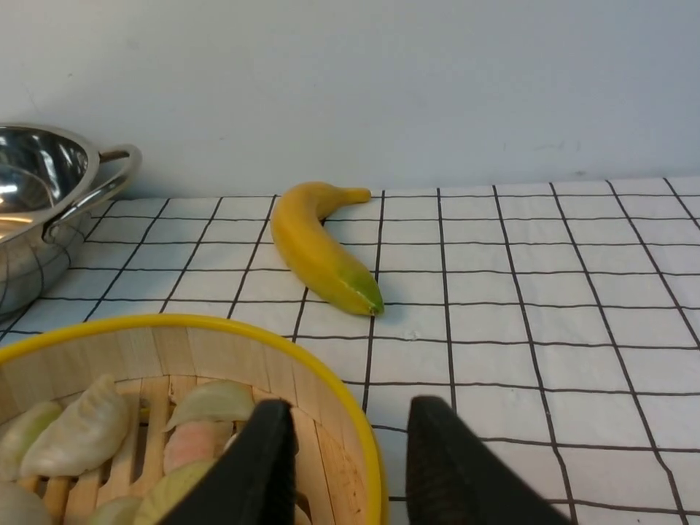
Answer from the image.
Prompt: How far is pixel <427, 141> from where the picture was taken in mm?
Response: 545 mm

Prompt: Estimate the true distance between pixel <187, 504> and pixel <427, 141>. Answer in mm.
Response: 492 mm

Prompt: Verify: pixel <187, 504> has smaller depth from the camera than pixel <63, 372>.
Response: yes

Prompt: Distance of pixel <341, 30> from the lens in mm?
Response: 493 mm

